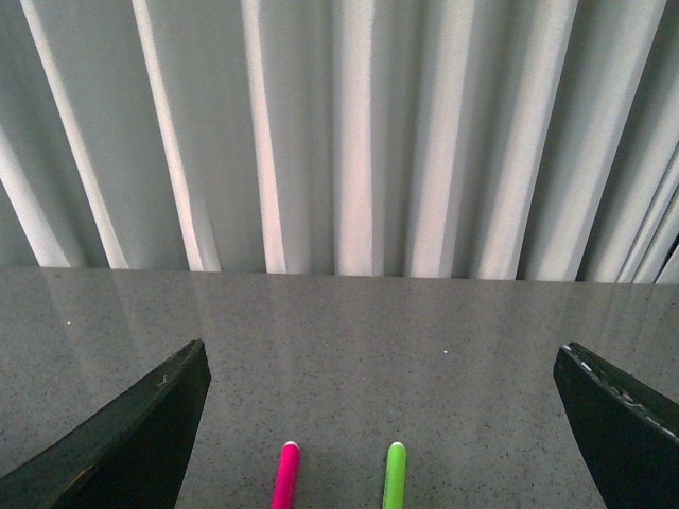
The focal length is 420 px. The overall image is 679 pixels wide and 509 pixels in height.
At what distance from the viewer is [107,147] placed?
0.587 meters

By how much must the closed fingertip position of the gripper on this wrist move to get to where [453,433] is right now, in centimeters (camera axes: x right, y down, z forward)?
(10.1, 14.4, 30.3)

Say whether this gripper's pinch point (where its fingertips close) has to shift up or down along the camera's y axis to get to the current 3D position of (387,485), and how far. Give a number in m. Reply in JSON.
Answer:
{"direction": "down", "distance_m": 0.165}

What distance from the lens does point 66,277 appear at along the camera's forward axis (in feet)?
2.208

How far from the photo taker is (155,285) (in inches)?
25.48

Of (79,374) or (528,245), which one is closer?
(79,374)

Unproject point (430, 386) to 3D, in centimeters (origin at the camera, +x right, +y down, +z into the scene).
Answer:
(9.8, 13.8, 45.7)

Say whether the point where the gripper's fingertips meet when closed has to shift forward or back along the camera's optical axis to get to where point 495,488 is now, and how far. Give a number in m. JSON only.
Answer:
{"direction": "forward", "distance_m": 0.254}

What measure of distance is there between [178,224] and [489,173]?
1.587 feet

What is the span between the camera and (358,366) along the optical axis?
488 mm

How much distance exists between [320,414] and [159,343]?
237 millimetres

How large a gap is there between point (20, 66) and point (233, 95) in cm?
29.1

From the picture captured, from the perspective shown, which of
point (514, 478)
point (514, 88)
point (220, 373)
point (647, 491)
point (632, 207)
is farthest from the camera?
point (632, 207)

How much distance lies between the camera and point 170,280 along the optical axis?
0.660m

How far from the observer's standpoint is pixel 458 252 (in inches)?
26.15

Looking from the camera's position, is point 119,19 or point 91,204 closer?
point 119,19

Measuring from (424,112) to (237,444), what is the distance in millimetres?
451

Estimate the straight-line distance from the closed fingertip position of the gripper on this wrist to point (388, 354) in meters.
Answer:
0.419

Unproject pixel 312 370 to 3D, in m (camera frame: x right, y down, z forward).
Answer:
(-0.031, 0.127, 0.483)

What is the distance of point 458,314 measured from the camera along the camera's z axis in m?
0.580

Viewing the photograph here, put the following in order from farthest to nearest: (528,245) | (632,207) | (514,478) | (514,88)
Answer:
1. (528,245)
2. (632,207)
3. (514,88)
4. (514,478)

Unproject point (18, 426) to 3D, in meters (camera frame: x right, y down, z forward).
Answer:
(-0.322, 0.168, 0.419)

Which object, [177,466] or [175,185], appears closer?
[177,466]

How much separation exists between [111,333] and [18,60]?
0.386 meters

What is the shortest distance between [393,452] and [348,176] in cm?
36.0

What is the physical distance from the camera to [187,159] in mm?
578

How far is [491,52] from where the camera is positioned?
0.522 meters
